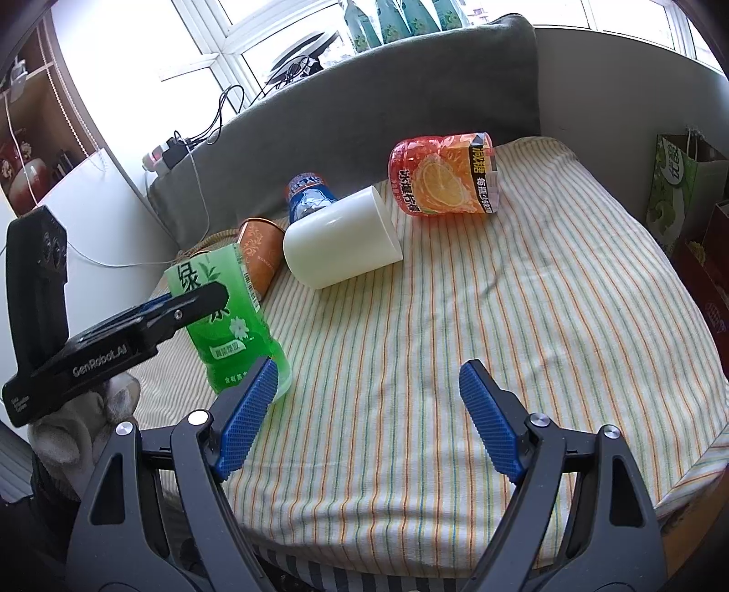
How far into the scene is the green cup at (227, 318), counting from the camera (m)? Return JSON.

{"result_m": 0.162}

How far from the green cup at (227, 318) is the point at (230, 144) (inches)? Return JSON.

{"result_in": 15.7}

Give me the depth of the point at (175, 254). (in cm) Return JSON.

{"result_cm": 62.9}

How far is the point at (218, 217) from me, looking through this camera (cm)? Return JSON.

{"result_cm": 52.4}

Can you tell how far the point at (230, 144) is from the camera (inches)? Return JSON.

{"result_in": 16.1}

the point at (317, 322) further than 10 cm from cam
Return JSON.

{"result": true}

